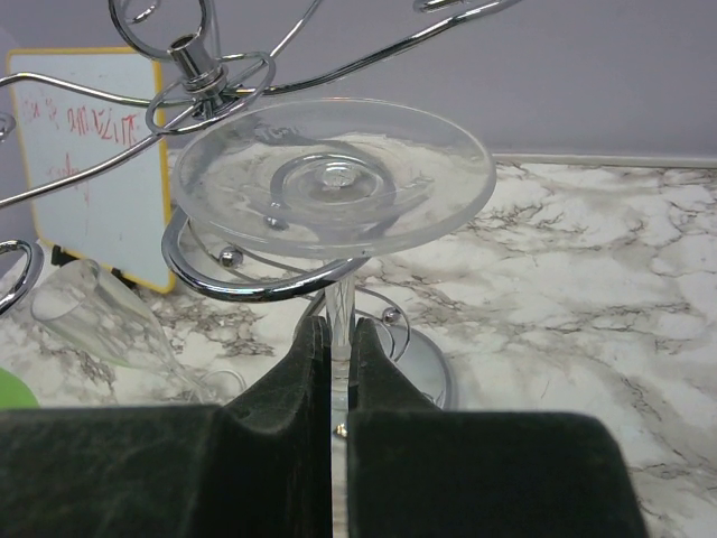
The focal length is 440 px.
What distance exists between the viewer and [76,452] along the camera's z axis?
0.031m

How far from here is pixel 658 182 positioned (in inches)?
19.12

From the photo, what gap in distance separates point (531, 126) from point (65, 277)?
1.703 feet

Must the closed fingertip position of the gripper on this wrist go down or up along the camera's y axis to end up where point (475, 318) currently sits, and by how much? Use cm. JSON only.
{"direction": "down", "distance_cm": 2.8}

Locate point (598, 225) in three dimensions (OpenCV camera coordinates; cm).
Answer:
(25.6, -5.0, 47.1)

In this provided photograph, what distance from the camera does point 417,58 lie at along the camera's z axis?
1.712ft

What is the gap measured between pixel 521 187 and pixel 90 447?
55.7 centimetres

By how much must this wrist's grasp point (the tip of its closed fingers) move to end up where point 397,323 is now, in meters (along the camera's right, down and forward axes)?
(0.042, 0.034, 0.309)

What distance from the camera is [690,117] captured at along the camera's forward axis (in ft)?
1.545

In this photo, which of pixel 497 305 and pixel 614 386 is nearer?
pixel 614 386

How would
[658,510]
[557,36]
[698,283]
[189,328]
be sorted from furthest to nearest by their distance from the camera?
[189,328] > [557,36] > [698,283] > [658,510]

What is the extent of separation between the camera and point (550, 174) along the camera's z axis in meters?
0.535

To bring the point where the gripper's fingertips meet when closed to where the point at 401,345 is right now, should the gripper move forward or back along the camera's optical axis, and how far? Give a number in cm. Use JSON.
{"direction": "forward", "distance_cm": 27.2}

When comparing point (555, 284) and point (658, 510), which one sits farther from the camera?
point (555, 284)

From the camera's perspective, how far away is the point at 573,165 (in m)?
0.534

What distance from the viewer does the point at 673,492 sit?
316mm

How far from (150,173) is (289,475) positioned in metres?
0.525

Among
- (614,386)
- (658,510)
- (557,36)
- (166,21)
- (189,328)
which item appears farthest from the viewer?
(166,21)

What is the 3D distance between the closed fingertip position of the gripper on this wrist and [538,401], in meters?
0.295

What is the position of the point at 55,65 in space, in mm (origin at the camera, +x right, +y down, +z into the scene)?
(-391, -263, 553)

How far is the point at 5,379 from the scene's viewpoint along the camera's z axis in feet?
1.227

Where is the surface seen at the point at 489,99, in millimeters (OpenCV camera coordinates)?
(155, -212, 534)

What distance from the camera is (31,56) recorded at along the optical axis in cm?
57.7

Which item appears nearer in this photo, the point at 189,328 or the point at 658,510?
the point at 658,510

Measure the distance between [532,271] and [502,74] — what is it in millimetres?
232

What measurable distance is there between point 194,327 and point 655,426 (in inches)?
18.89

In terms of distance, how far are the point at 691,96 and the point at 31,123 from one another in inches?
32.88
